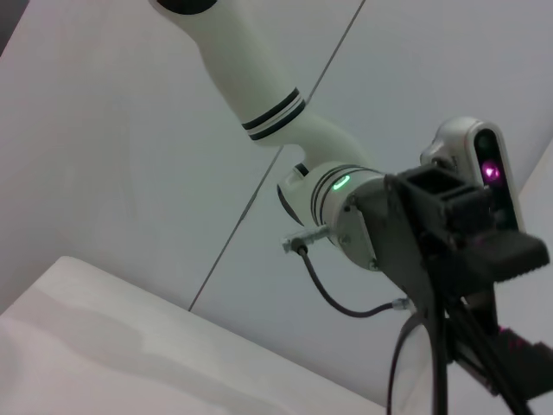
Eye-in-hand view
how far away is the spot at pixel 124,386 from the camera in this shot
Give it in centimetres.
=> 48.2
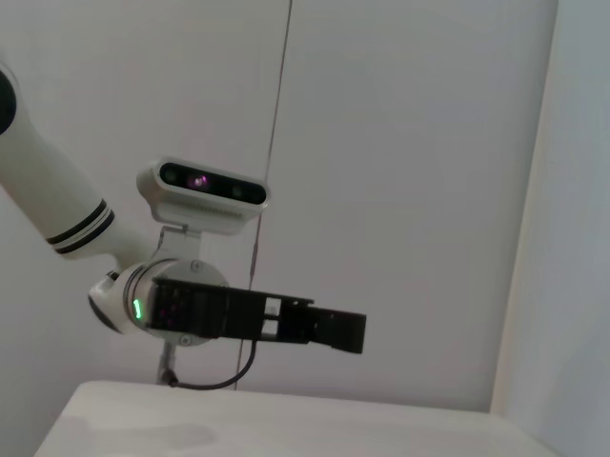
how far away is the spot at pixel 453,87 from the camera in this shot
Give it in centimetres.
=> 80.2
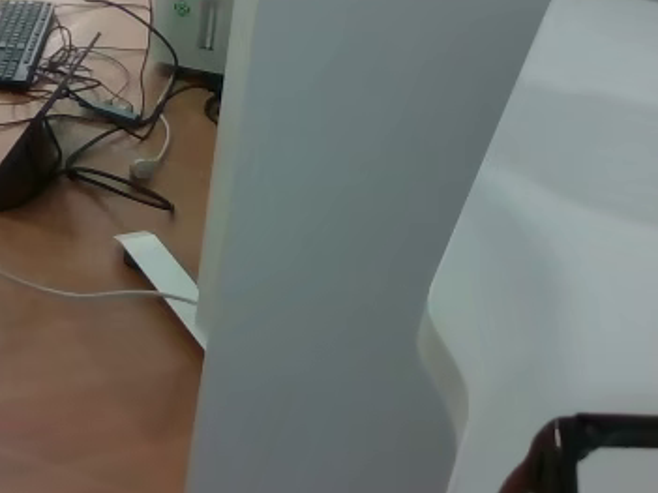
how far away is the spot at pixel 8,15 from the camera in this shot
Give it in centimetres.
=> 243.1
